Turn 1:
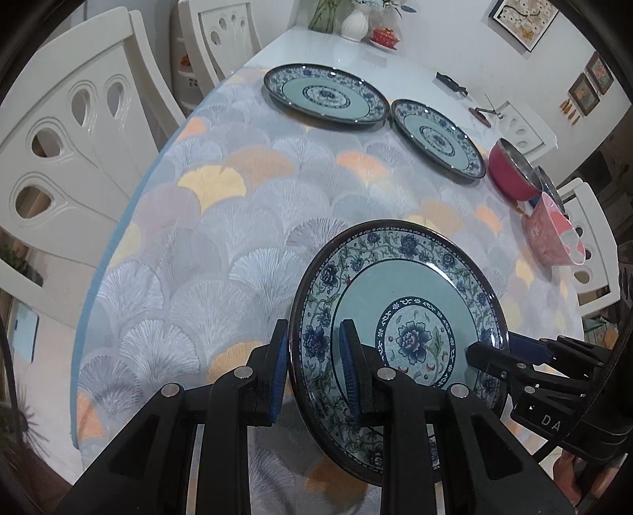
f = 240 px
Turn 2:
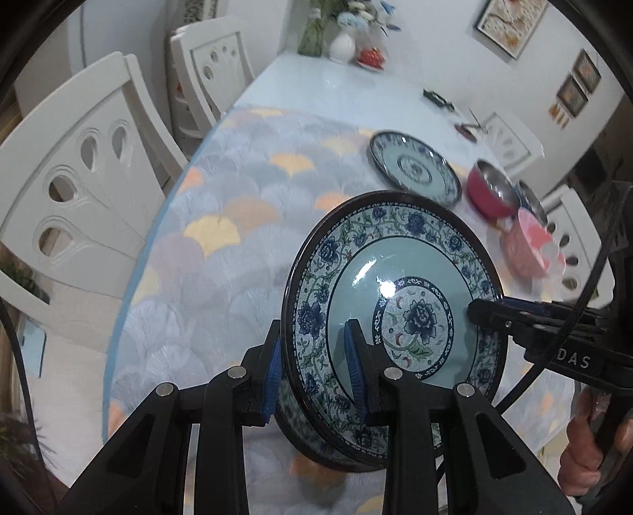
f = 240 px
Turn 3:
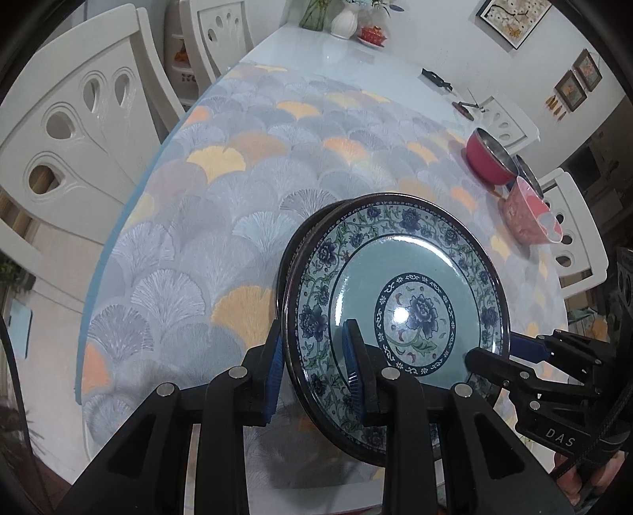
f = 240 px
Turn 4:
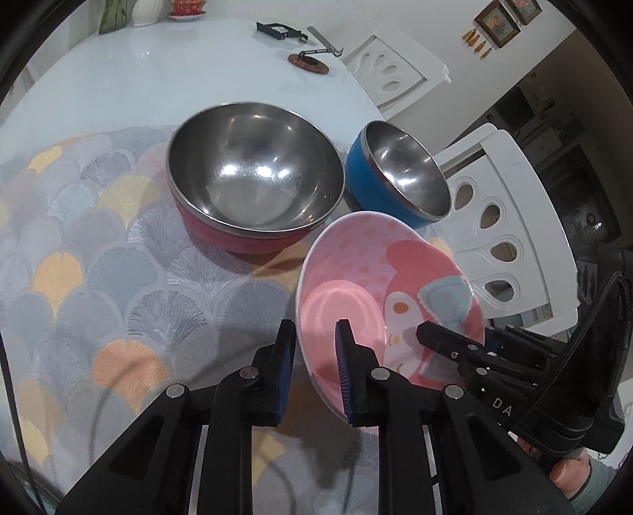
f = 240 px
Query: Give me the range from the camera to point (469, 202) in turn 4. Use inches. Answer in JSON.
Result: {"answer_in": 13.9}
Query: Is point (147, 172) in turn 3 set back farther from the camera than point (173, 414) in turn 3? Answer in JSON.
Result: {"answer": true}
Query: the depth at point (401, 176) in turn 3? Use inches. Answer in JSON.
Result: {"answer_in": 10.6}
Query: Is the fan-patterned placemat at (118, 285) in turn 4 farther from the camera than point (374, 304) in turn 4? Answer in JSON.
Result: {"answer": false}
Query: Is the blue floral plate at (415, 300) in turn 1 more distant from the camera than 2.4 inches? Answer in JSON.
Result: {"answer": true}
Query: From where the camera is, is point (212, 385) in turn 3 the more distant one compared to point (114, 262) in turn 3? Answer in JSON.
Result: {"answer": false}
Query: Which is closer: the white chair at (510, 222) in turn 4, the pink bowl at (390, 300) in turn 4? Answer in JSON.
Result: {"answer": "pink bowl"}
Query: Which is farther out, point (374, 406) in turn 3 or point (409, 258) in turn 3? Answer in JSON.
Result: {"answer": "point (409, 258) in turn 3"}
